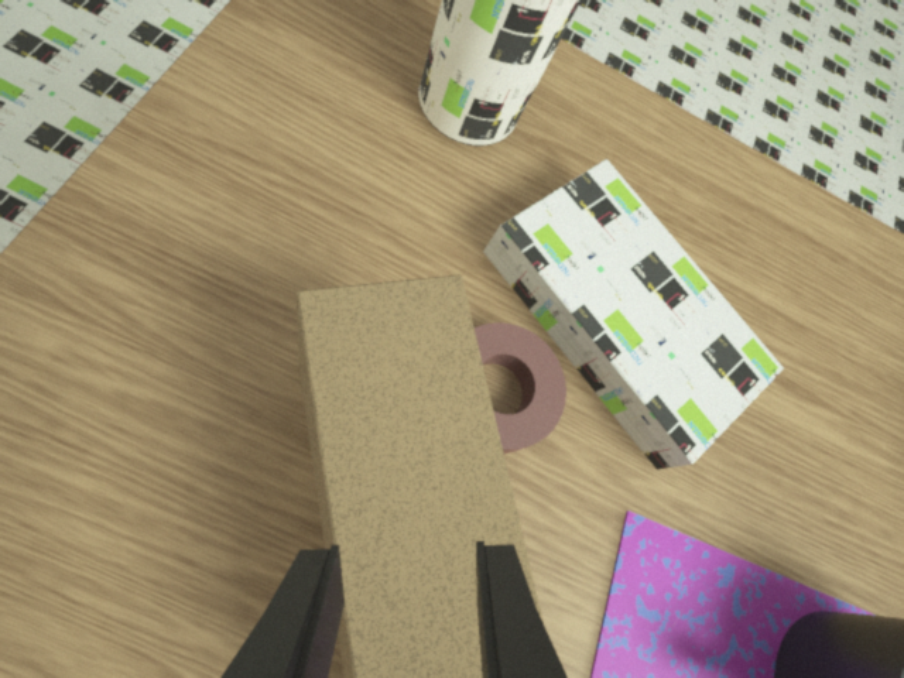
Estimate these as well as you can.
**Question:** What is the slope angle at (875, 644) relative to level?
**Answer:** 89 degrees

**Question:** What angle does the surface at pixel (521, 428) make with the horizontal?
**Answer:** 0 degrees

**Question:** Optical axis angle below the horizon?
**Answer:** 67 degrees

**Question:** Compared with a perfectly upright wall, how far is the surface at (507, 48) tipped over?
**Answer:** 0 degrees

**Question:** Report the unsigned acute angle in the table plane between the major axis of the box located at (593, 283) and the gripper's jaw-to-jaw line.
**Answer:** 53 degrees

